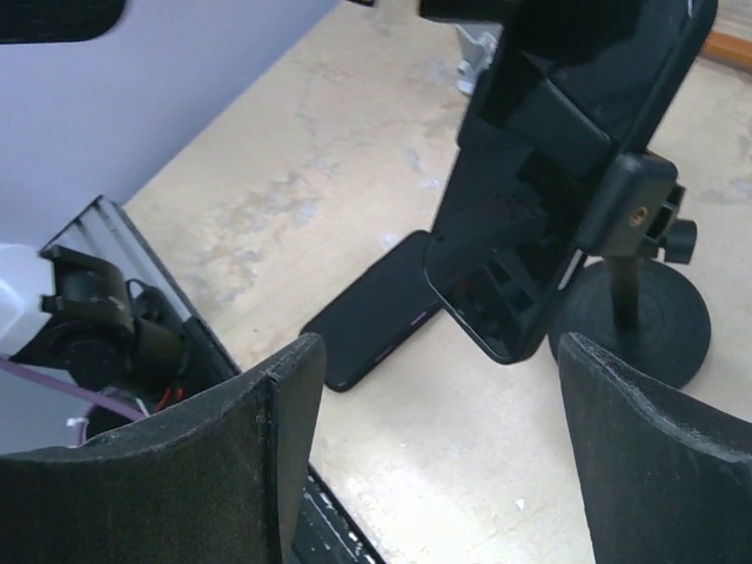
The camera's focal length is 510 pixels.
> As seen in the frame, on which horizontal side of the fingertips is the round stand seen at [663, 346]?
right
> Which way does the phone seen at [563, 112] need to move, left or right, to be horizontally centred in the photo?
left
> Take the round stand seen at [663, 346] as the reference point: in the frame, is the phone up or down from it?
up
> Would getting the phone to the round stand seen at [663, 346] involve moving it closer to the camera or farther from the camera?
farther
